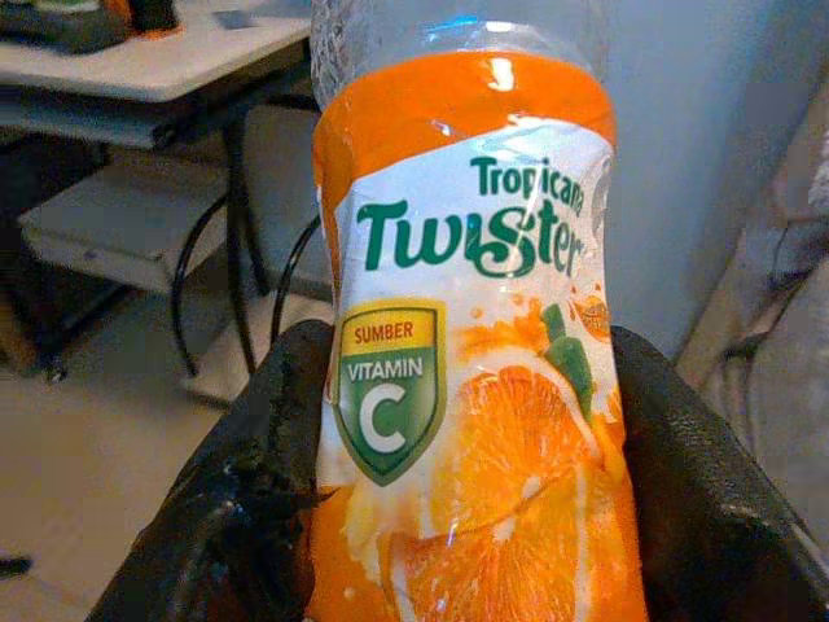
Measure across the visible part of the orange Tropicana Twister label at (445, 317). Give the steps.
Actual size ~ 4.1 cm
Edges: (336, 317), (609, 317)
Apparent size = 609 - 336 = 273 px
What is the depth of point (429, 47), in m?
0.077
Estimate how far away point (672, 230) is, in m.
0.881
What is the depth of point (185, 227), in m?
0.942
